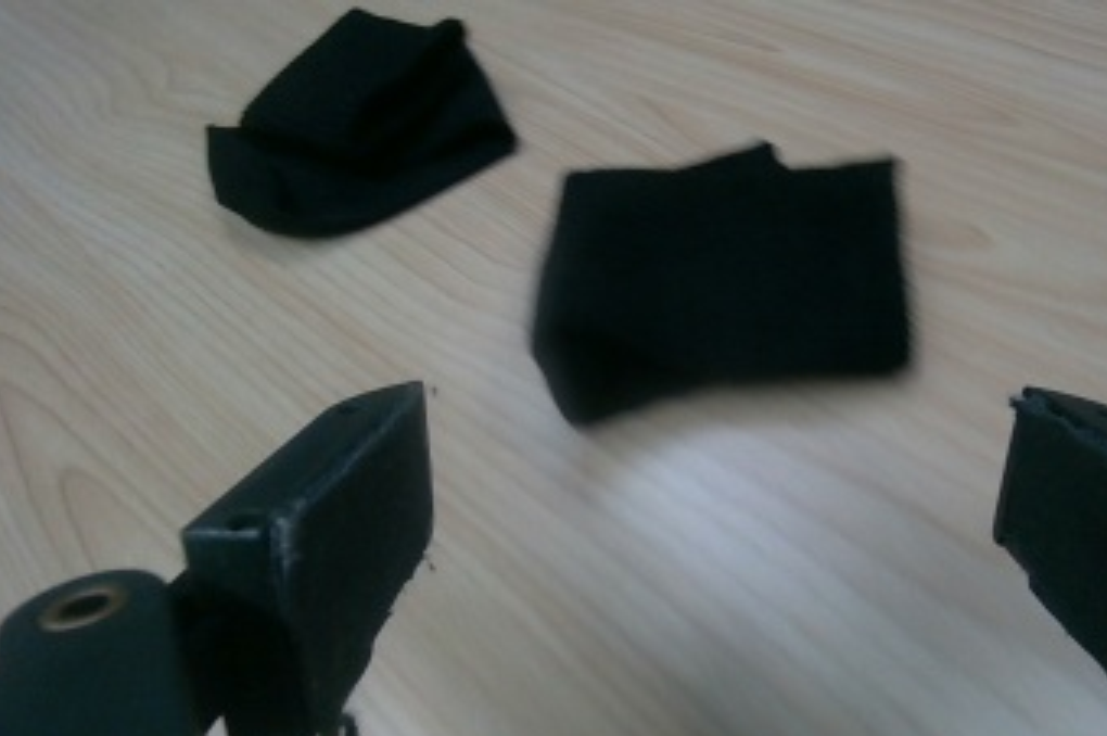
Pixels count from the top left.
Does a 60 mm opening suffice to grasp the ribbed black knit sock at (x=372, y=125) across its width? Yes or no? Answer: no
How far does the ribbed black knit sock at (x=372, y=125) lie from the point of view of this shot? Answer: around 243 mm
